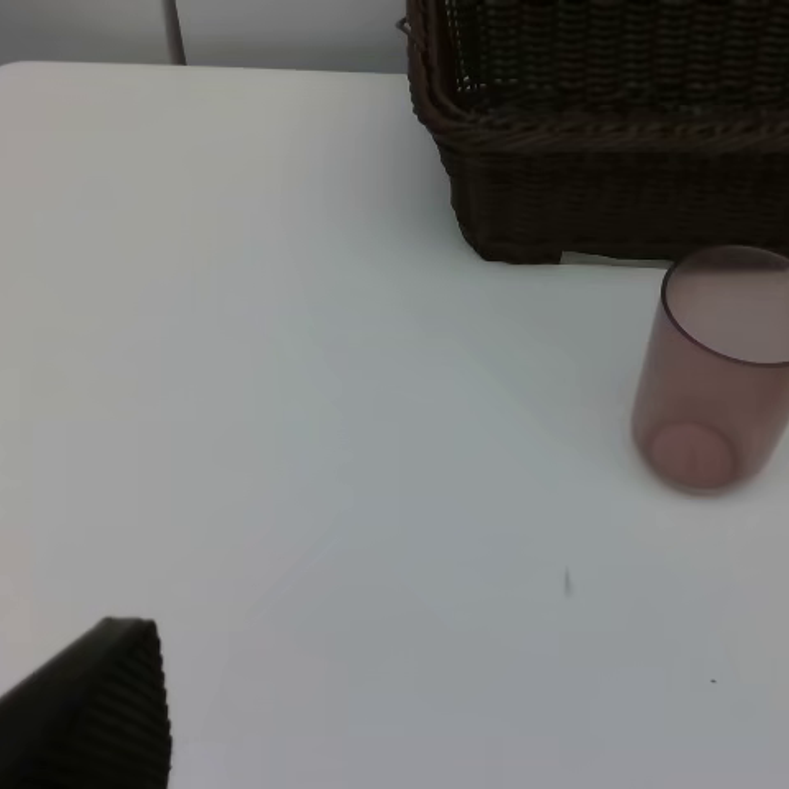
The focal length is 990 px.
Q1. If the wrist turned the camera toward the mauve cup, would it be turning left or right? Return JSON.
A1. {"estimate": "right"}

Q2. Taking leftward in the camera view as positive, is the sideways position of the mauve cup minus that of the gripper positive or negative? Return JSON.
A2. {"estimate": "negative"}

